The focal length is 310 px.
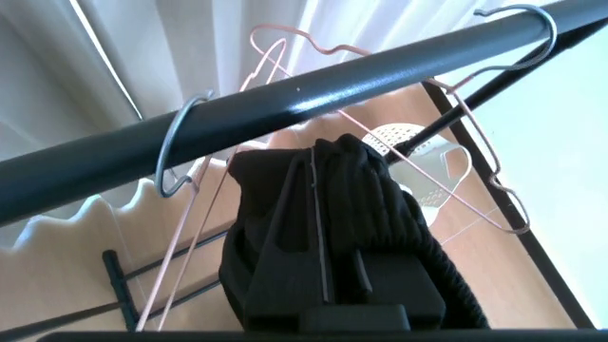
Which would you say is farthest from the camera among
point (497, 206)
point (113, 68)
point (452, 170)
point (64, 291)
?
point (497, 206)

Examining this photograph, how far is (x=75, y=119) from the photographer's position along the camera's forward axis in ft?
2.389

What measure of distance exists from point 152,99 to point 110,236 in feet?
2.333

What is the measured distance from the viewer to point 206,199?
130.6cm

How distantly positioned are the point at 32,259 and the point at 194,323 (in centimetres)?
61.6

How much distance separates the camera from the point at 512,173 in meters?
1.520

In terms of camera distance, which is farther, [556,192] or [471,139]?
[471,139]

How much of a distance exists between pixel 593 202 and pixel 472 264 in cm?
54.4

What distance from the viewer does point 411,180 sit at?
141.4 cm

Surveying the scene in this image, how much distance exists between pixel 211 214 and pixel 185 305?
0.353 m

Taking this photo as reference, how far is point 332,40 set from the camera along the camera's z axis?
957 mm

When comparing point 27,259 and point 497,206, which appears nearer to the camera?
point 27,259

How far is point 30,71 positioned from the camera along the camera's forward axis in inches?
22.19

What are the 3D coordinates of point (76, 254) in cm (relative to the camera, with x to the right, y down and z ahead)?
(-82.2, 31.2, 114.8)

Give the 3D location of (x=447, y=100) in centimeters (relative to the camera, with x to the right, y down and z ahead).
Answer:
(79.4, -37.3, 167.2)

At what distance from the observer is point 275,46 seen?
2.642ft

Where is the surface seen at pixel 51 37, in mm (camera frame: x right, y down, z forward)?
(-406, -217, 512)

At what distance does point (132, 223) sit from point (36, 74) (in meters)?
0.773

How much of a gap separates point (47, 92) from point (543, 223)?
6.296 ft

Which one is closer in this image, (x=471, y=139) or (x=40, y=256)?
(x=40, y=256)

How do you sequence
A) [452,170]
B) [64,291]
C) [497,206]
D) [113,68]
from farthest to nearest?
[497,206]
[452,170]
[64,291]
[113,68]

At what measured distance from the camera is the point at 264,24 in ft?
2.391

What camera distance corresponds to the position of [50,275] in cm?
111.1
